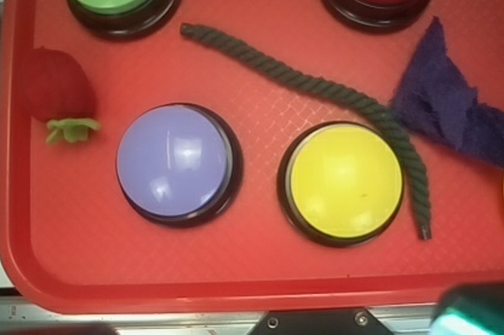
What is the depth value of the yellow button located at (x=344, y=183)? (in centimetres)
Around 25.3 centimetres
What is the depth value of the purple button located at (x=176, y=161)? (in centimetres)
Around 25.8 centimetres
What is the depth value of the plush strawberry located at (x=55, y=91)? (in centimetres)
Around 25.3 centimetres
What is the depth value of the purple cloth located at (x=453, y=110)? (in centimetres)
Around 26.6 centimetres
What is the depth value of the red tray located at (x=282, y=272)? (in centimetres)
Around 28.9 centimetres
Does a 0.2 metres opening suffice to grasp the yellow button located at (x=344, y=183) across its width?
Yes
